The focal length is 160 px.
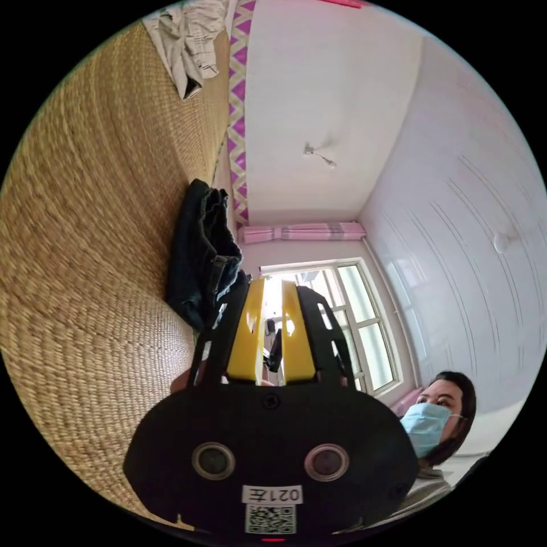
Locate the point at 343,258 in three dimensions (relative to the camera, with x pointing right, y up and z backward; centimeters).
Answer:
(141.1, 41.5, -313.6)

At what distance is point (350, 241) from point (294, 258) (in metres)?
1.43

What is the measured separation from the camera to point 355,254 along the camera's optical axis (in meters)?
3.22

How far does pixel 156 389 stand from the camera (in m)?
0.15

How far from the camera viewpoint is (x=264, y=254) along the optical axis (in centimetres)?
293.7

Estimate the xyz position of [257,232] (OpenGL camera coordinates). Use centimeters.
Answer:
(-31.6, 85.8, -286.5)

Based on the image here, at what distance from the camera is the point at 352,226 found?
10.664 ft

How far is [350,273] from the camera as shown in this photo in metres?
3.23

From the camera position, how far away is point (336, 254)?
3152mm

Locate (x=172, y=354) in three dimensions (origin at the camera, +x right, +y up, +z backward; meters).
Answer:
(-0.178, -0.132, -0.229)

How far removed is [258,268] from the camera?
283.0 cm

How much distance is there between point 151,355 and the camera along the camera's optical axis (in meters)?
0.17

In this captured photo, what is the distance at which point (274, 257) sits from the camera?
9.701 feet
